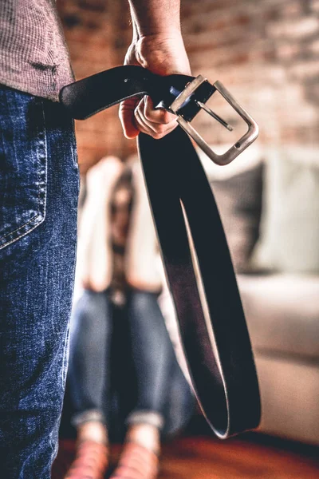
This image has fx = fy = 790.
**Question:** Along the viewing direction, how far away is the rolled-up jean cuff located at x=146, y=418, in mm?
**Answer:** That's 2295mm.

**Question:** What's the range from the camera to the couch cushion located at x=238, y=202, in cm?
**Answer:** The depth is 286.1cm.

